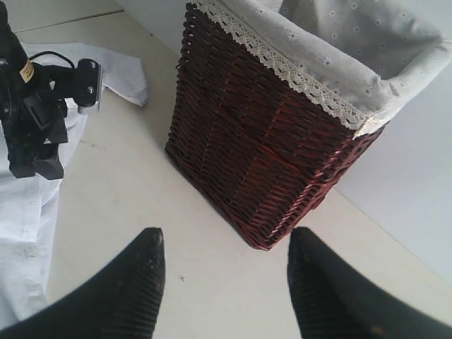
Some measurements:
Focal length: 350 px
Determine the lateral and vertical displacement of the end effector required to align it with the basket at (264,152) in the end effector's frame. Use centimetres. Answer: right: 5.8, down: 8.7
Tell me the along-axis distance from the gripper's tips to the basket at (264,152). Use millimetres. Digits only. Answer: 345
